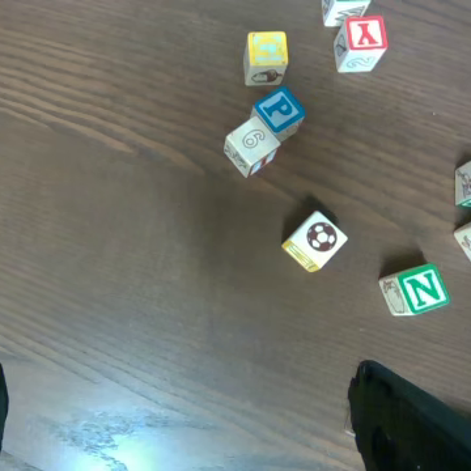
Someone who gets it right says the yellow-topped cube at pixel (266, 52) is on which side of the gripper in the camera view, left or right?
Right

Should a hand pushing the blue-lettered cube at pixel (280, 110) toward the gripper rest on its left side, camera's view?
No

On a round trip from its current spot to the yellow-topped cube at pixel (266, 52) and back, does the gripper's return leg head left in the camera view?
Yes

